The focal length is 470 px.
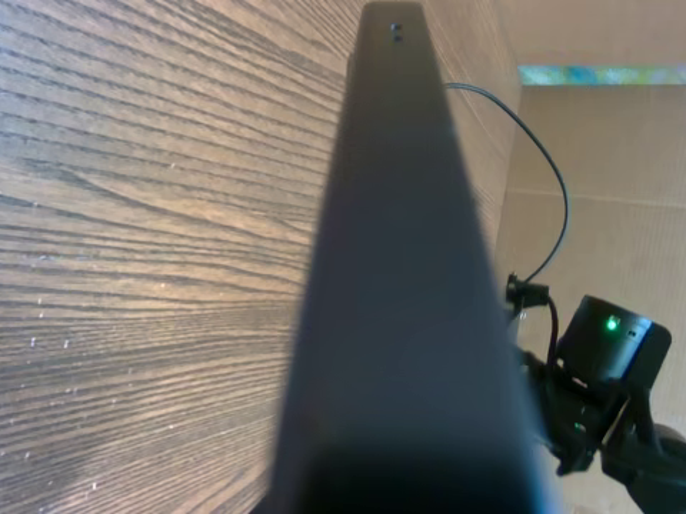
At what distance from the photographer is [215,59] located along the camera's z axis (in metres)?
0.230

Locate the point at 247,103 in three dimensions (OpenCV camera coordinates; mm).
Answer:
(-51, -84, 254)

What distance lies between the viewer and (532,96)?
0.916 meters

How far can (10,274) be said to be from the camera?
16.5 centimetres

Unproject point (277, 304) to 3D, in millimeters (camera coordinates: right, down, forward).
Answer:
(-42, 31, 306)

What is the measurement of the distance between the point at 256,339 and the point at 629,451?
274mm

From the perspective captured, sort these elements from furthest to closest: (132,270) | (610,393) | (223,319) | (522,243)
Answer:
(522,243), (610,393), (223,319), (132,270)

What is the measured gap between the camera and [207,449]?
26.7cm

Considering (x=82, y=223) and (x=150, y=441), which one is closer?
(x=82, y=223)

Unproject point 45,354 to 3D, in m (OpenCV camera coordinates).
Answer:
(-0.114, 0.037, 0.180)

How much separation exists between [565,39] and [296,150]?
65.2 centimetres

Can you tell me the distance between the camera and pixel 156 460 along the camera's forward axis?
236mm

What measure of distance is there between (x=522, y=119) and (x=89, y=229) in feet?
2.984

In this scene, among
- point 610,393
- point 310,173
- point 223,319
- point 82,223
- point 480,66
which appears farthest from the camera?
point 480,66

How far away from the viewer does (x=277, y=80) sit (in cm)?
27.2

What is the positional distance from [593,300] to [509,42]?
0.562 metres

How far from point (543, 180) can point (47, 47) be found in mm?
890

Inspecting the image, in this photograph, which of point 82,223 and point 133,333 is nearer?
point 82,223

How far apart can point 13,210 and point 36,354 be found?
5.5cm

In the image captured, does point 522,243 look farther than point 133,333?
Yes

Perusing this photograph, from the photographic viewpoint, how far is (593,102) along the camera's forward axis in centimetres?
85.7

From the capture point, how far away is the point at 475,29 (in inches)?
23.09

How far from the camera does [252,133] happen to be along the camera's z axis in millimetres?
260
